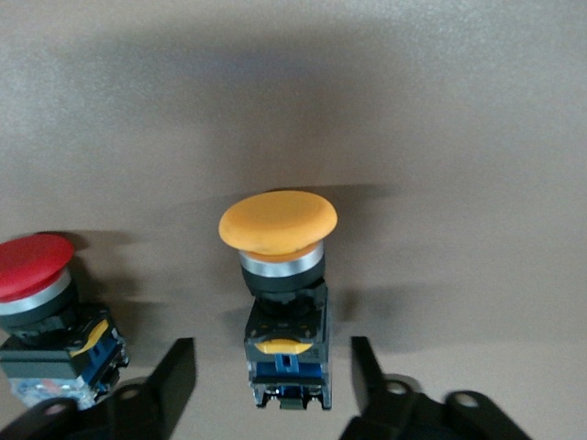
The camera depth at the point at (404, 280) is 147 millimeters.
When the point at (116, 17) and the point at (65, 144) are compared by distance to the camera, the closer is the point at (116, 17).
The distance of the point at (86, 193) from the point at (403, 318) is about 143 millimeters.
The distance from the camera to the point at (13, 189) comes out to 145 millimeters.
